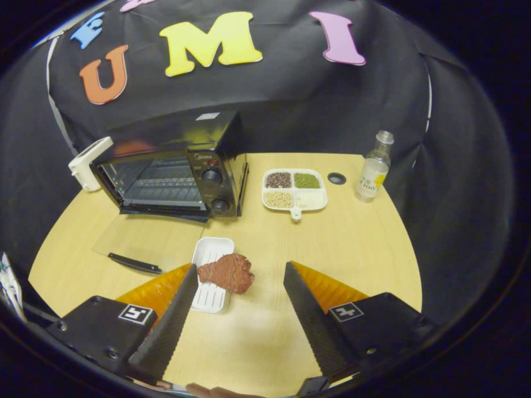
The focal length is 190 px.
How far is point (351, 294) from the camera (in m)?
0.082
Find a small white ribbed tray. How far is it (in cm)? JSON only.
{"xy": [210, 254], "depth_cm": 31.4}
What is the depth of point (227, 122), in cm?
34.8
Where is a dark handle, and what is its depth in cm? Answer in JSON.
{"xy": [135, 264], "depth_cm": 27.8}
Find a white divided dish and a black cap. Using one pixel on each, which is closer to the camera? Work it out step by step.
White divided dish: at (311, 201), depth ≈ 38.8 cm
Black cap: at (336, 178), depth ≈ 44.3 cm
Depths: 38.8 < 44.3
Answer: white divided dish
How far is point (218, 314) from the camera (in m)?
0.237
